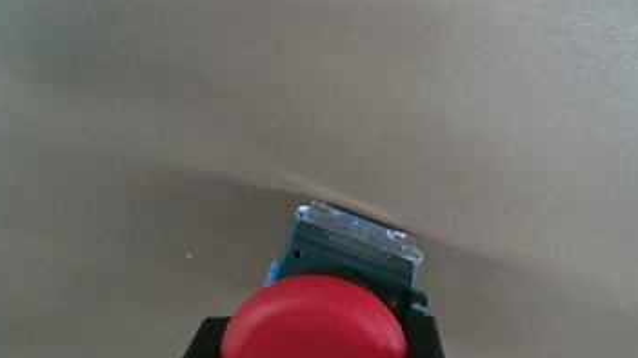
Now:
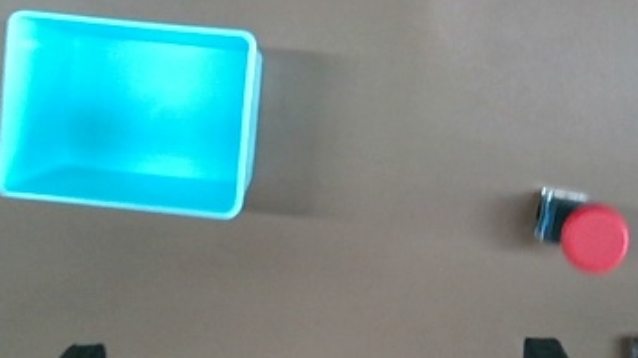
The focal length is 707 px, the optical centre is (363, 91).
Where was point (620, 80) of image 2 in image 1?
[518, 8]
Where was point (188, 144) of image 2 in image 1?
out of view
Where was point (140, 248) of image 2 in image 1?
out of view
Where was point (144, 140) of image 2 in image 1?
out of view
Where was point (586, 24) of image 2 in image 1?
out of view
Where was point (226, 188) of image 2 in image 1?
out of view
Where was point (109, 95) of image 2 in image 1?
out of view
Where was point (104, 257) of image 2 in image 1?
out of view
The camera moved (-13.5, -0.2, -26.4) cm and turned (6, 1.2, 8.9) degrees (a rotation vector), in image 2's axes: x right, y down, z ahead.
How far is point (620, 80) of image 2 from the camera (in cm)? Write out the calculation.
Match in image 1: (518, 8)
Lens distortion: small
Corrected for the turn = (518, 8) rotated by (-6, -1.2, -8.9) degrees = (493, 61)
Disparity in x = 493 - 620 = -127 px
Pixels from centre = 493 - 363 = 130 px
Depth = (focal length × move right - pixels from centre × move ahead) / disparity = (707 × (-13.5) - 130 × (-26.4)) / (-127) = (-9544.5 - (-3432)) / (-127) = -6112.5 / (-127) = 48.1 cm
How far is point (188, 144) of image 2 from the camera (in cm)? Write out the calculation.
Match in image 1: out of view, so can't triangulate
Depth ≈ 48.4 cm
